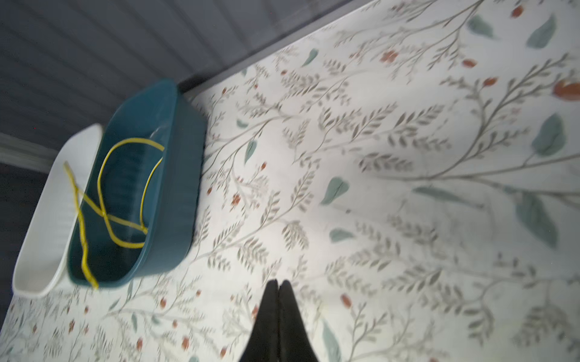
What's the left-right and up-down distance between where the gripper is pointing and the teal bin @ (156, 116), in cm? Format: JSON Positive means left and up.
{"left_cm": 19.7, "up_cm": 2.0}
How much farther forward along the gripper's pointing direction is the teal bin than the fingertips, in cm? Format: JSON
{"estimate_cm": 27.9}
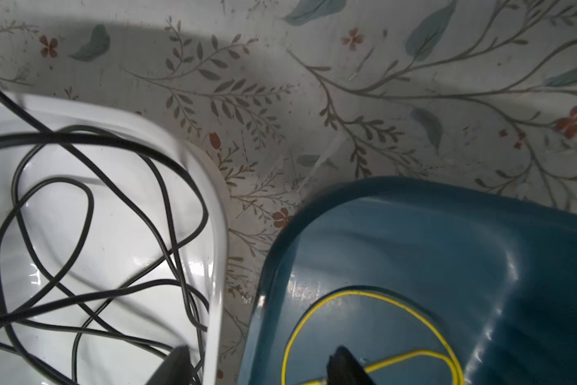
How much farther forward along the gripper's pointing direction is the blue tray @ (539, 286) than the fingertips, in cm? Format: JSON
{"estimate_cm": 5.6}
